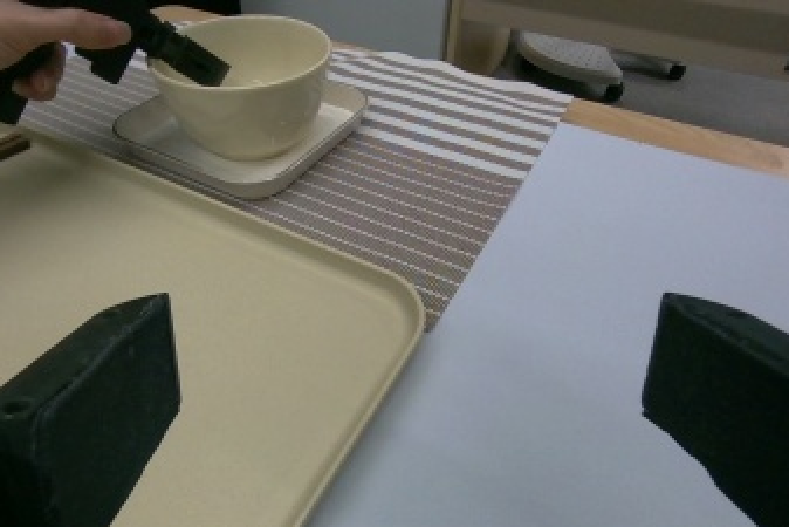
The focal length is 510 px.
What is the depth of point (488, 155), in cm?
37.0
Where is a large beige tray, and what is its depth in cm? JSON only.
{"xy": [85, 237], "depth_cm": 30.0}
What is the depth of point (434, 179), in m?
0.349
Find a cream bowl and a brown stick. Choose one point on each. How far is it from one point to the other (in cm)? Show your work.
Cream bowl: at (247, 118), depth ≈ 31.6 cm
Brown stick: at (5, 146), depth ≈ 36.3 cm
Gap in the image plane ≈ 18.5 cm
Depth gap = 36.3 - 31.6 = 4.7 cm
Total distance = sqrt(gap in the image plane^2 + depth gap^2) = sqrt(18.5^2 + 4.7^2) = 19.1 cm
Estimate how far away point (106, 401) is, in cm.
6.6
